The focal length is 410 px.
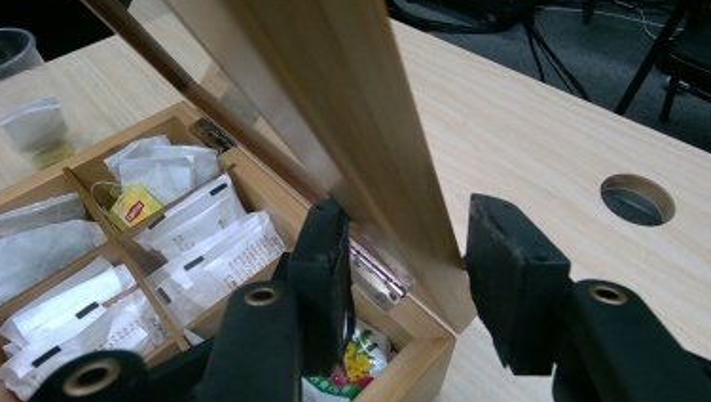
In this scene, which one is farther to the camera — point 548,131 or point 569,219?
point 548,131

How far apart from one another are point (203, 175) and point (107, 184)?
0.06m

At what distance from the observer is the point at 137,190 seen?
0.23 meters

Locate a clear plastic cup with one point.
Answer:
(4,54)

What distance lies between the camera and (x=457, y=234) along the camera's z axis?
284 mm

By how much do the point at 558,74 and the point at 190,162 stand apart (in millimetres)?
1535

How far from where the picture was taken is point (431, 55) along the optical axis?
0.43 metres

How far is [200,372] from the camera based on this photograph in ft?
0.22

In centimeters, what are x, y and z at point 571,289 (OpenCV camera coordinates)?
(3.7, 1.5, 6.9)

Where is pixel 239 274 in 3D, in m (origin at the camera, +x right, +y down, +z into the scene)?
(-0.059, 0.037, 0.212)

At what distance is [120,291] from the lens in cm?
20.5

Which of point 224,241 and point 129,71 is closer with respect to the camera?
point 224,241

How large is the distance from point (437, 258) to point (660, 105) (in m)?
1.62

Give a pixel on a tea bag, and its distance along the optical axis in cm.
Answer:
(33, 126), 32.4 cm

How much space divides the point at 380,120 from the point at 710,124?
1648mm

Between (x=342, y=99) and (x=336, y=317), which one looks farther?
(x=336, y=317)

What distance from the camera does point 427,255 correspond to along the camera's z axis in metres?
0.09

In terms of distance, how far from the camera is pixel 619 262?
261 millimetres

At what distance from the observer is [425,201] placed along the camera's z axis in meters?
0.08
